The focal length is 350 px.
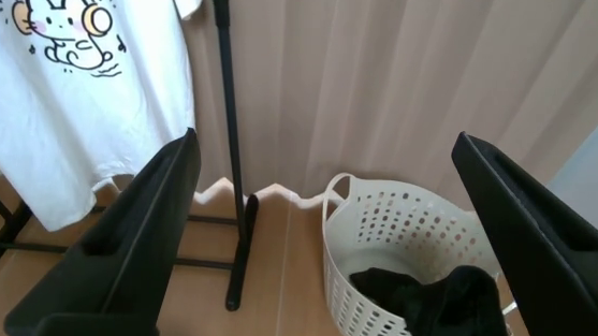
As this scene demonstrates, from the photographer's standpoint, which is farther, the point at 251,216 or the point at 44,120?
the point at 251,216

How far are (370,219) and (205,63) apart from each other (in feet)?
2.098

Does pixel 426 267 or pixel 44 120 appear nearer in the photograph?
pixel 44 120

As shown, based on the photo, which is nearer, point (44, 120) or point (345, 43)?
point (44, 120)

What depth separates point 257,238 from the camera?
1.193 m

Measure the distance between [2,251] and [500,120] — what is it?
1562 mm

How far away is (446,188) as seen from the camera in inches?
48.19

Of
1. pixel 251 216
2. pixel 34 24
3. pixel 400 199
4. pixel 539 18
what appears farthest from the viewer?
pixel 251 216

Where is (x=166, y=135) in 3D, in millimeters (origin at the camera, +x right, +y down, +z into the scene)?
(-334, -81, 887)

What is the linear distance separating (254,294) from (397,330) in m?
0.461

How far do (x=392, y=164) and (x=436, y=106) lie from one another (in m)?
0.252

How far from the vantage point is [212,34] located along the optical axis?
2.740 ft

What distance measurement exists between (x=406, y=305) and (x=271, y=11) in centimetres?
71.1

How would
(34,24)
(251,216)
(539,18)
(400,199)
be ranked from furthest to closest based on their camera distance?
(251,216) → (400,199) → (539,18) → (34,24)

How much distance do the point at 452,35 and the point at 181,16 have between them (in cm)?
61.3

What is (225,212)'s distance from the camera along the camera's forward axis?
1260 millimetres

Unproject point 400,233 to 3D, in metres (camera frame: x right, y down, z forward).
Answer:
(0.316, 0.203, 1.083)

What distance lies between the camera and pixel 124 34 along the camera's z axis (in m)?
0.676

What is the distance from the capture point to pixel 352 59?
87.9 centimetres

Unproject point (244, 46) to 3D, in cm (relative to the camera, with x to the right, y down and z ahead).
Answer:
(-13.3, -29.5, 85.0)

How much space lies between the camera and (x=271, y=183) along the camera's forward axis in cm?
129.3

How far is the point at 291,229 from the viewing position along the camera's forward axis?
1.233 metres

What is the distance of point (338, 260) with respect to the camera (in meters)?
1.085
